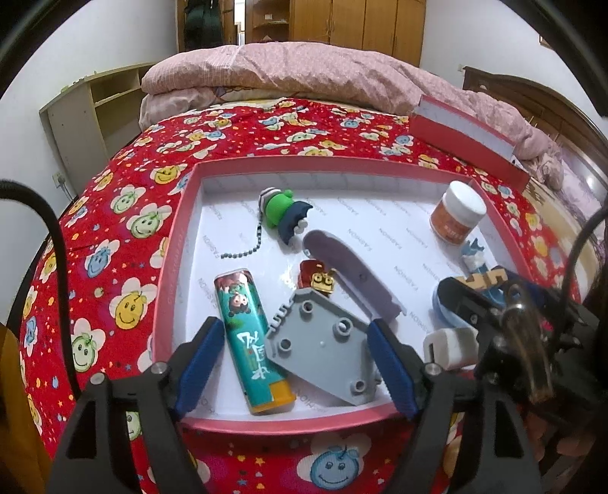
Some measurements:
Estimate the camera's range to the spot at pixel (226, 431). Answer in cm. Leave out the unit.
7.1
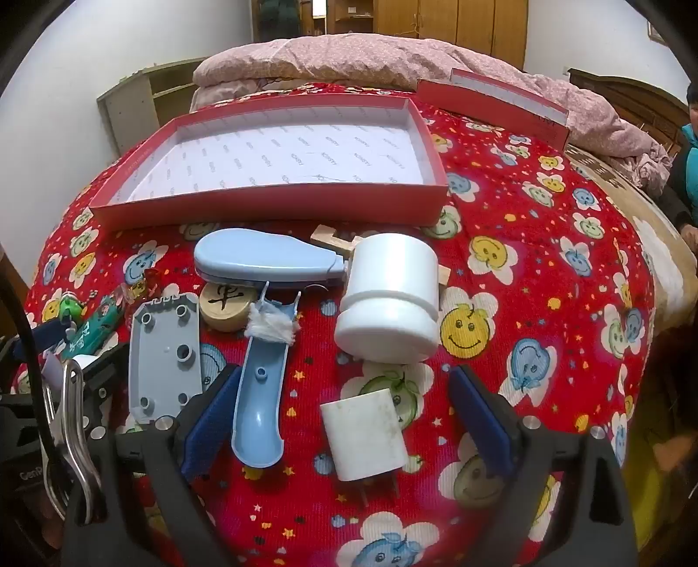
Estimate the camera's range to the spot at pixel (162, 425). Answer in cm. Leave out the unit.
6.2
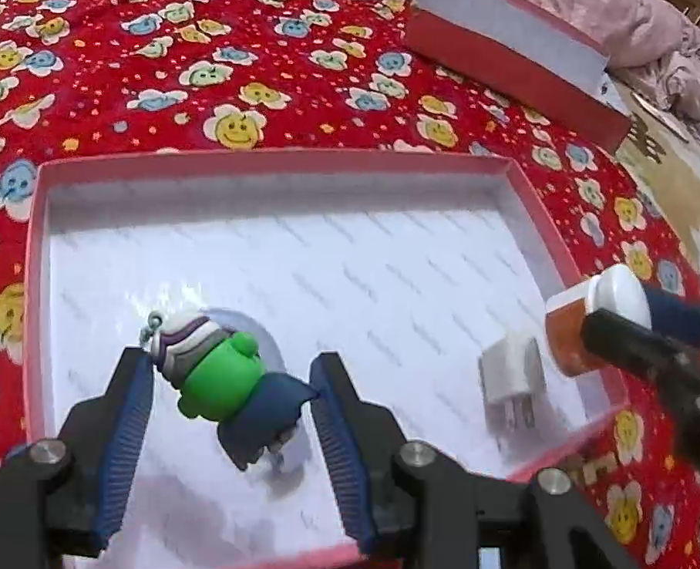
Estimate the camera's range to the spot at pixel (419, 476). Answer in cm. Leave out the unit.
7.9
